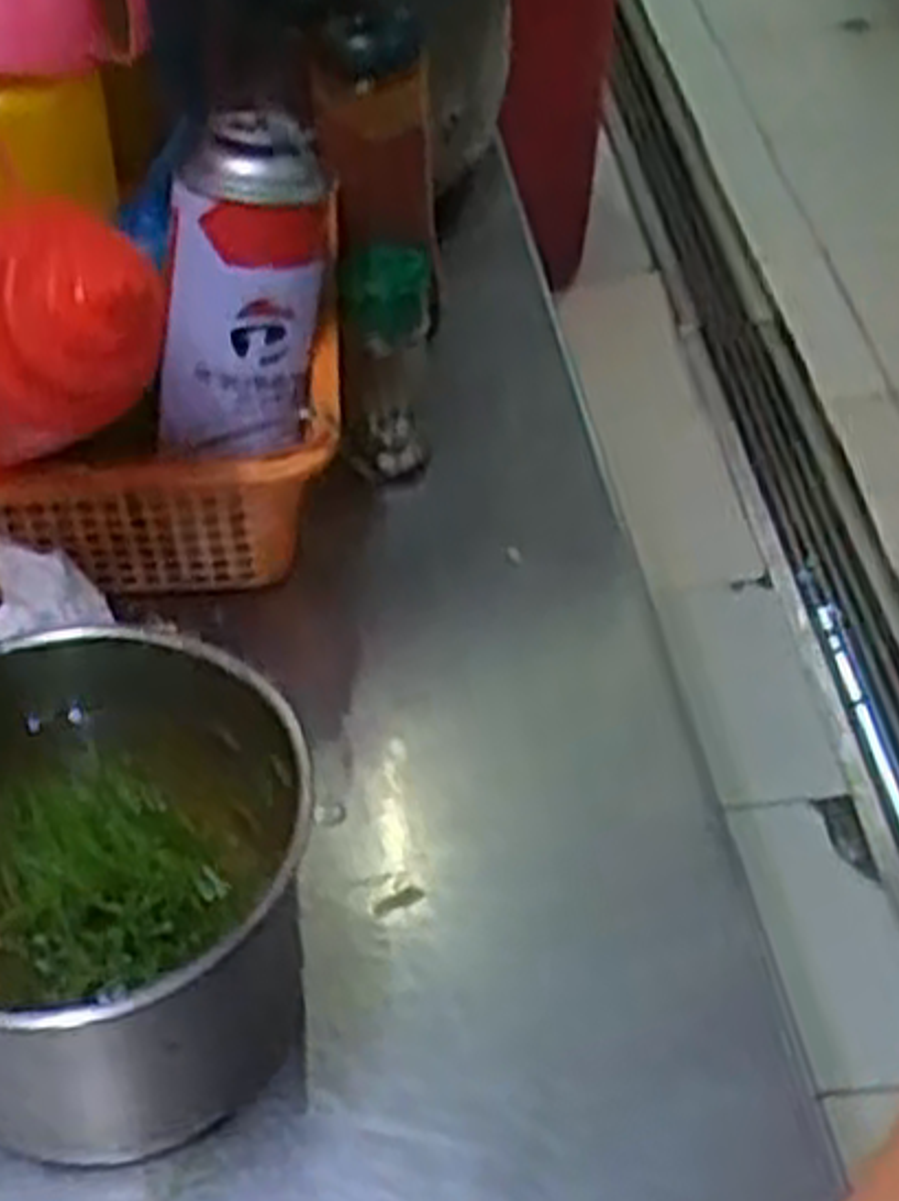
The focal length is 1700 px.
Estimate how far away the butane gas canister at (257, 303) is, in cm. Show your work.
Opposite edges: (259, 109), (237, 456)
Actual size ≈ 13.7 cm
Size in pixels = √((259 - 237)² + (456 - 109)²) = 348 px
Depth = focal length × actual size / size in pixels = 1700 × 13.7 / 348 = 66.9 cm
